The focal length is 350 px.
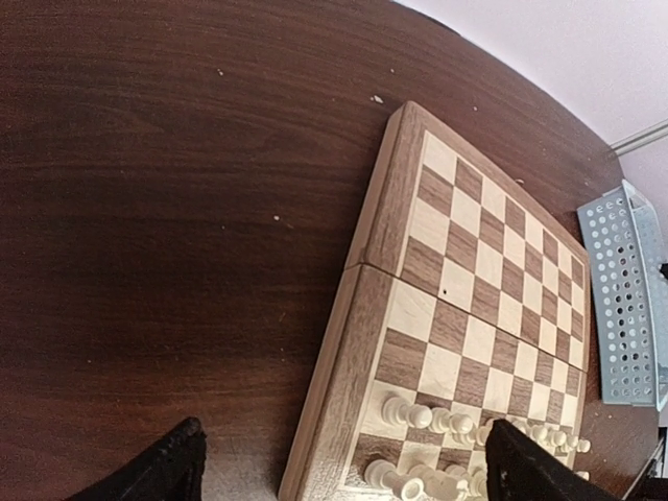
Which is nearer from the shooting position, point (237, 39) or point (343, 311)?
point (343, 311)

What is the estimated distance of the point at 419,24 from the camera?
1.105 feet

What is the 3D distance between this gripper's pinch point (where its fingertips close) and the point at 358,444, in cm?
8.3

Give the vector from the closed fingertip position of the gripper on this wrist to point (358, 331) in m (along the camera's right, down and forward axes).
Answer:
(0.007, -0.016, 0.088)

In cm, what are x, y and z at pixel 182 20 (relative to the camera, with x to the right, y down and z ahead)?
(-11.8, -17.6, 19.8)

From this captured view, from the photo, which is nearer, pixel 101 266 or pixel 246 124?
pixel 101 266

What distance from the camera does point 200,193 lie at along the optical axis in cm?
18.2

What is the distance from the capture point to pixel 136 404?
5.57 inches

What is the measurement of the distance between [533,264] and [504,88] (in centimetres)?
26.6

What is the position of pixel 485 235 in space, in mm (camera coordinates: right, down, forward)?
(107, -19, 251)

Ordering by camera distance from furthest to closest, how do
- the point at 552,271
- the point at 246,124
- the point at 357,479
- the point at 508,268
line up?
the point at 552,271 > the point at 508,268 > the point at 246,124 > the point at 357,479

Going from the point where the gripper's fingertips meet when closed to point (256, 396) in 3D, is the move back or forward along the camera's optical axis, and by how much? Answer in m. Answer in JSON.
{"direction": "forward", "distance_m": 0.079}

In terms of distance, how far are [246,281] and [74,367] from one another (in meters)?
0.10

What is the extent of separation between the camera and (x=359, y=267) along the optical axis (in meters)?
0.19

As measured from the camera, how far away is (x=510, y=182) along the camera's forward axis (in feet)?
0.95

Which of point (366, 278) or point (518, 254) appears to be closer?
point (366, 278)

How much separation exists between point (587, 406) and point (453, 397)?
0.28 meters

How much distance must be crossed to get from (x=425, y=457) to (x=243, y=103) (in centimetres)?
24.7

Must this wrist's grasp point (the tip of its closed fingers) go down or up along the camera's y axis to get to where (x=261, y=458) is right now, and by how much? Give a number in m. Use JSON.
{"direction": "down", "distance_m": 0.052}

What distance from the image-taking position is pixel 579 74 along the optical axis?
1.527ft

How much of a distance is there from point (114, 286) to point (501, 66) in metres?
0.52

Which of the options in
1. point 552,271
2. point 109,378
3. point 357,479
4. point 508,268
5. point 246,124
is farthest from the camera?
point 552,271

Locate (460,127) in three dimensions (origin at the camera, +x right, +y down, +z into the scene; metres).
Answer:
(0.114, -0.130, 0.313)

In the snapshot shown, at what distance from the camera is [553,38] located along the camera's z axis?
1.300 ft

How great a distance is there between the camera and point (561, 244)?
314 millimetres

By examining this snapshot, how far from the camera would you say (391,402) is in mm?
176

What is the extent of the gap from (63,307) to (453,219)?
0.796ft
